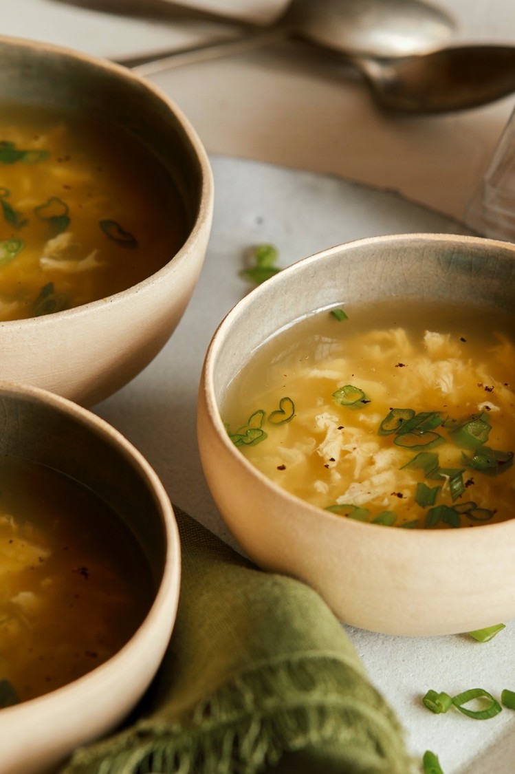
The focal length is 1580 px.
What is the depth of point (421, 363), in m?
0.50
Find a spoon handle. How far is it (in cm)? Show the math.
Location: (202, 51)
Opposite edges: (117, 62), (287, 33)
Size in pixels = √((287 − 117)² + (62 − 33)²) = 172 px
Physical size ≈ 7.5 cm
Distance from the camera = focal length × physical size / size in pixels = 1580 × 7.5 / 172 = 68.9 cm
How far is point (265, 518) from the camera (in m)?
0.44
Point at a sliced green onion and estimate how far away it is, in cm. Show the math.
Location: (418, 439)
Opposite edges: (393, 440), (443, 439)
Size in pixels = √((443 − 393)² + (440 − 439)²) = 50 px
Physical size ≈ 1.5 cm
Distance from the camera = focal length × physical size / size in pixels = 1580 × 1.5 / 50 = 47.4 cm
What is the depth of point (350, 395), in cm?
48.8
